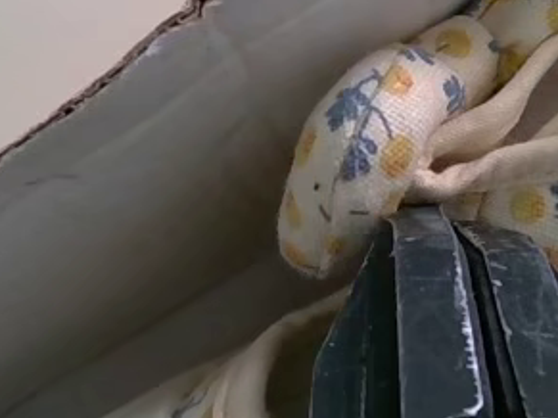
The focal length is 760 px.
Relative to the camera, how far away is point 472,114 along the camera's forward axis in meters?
0.094

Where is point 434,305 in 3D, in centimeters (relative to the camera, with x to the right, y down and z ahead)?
(1.5, 0.9, 7.0)

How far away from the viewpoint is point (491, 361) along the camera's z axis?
2.61 inches

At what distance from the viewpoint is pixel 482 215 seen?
0.313ft

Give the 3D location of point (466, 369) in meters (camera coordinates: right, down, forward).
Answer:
(0.016, 0.014, 0.063)

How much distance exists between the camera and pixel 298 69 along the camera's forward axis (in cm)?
9.4

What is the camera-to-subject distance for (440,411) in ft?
0.193

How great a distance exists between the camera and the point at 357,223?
0.295 ft

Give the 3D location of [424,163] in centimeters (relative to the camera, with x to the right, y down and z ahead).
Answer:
(1.8, -0.5, 9.0)

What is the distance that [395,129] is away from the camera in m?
0.087

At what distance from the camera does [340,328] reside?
7.3 cm

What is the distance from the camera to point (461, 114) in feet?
0.310
